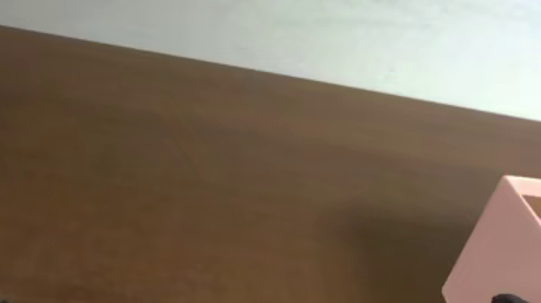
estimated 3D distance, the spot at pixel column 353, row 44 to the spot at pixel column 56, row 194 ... 39 centimetres.
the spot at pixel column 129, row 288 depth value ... 30 centimetres.
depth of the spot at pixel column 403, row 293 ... 34 centimetres.
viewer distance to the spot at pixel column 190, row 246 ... 35 centimetres.
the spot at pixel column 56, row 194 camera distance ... 37 centimetres.
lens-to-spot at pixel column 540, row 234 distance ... 26 centimetres.
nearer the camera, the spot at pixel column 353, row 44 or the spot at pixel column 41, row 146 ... The spot at pixel column 41, row 146.
